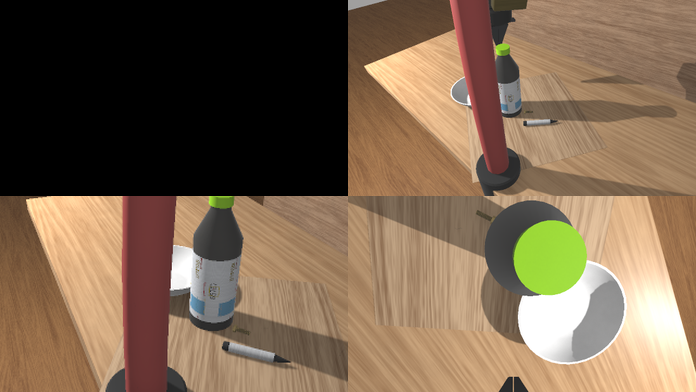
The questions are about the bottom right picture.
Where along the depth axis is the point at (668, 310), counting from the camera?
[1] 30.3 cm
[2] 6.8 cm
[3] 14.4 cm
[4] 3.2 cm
[1]
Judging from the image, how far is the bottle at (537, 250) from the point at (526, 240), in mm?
6 mm.
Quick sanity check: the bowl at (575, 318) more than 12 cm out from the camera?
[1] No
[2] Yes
[2]
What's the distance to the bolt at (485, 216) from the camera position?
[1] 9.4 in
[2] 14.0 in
[1]
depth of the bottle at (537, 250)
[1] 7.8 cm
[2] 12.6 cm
[1]
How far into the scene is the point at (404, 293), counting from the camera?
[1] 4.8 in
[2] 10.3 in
[2]
